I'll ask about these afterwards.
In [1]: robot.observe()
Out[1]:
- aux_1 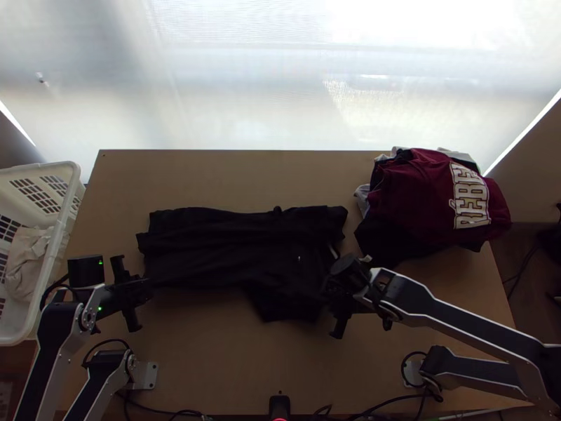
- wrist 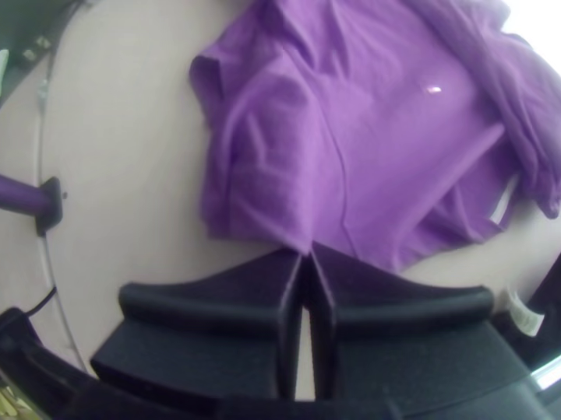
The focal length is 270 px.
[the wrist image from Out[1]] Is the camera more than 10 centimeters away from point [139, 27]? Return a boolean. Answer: True
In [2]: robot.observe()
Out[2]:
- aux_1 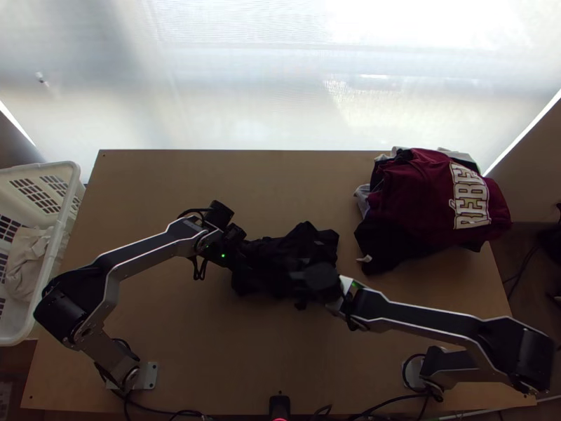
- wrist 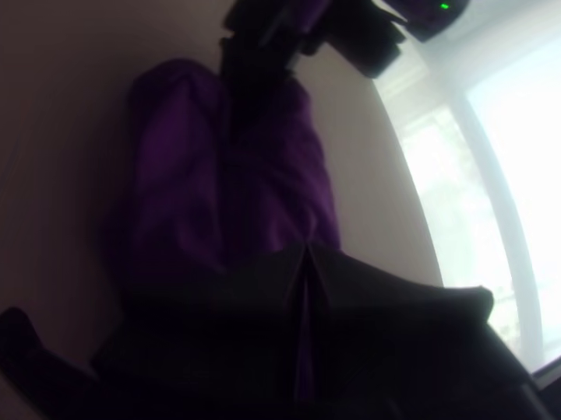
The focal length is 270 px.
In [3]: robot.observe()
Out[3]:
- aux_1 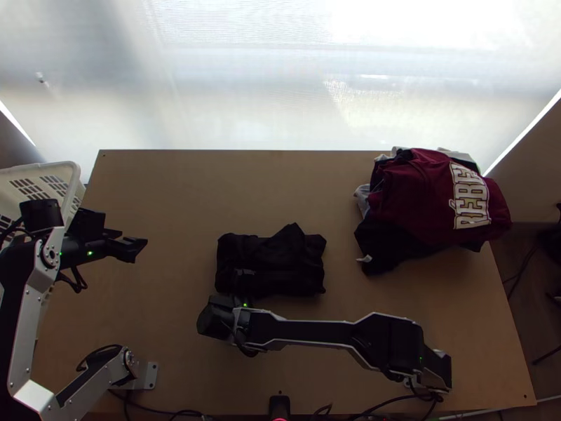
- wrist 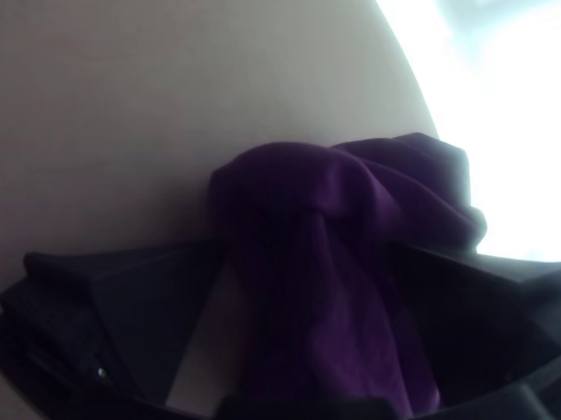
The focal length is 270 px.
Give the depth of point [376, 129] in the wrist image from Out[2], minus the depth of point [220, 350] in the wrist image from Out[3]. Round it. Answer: 34 centimeters
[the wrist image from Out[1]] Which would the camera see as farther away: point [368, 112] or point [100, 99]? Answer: Point [100, 99]
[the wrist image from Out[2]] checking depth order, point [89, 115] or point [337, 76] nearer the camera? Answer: Point [89, 115]
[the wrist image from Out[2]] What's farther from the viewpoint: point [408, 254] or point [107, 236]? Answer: Point [408, 254]
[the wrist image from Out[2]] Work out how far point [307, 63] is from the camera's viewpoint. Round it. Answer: About 36 centimeters
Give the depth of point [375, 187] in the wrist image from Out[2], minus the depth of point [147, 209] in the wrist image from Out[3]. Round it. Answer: 26 centimeters
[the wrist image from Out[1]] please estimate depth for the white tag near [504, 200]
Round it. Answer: About 15 centimeters
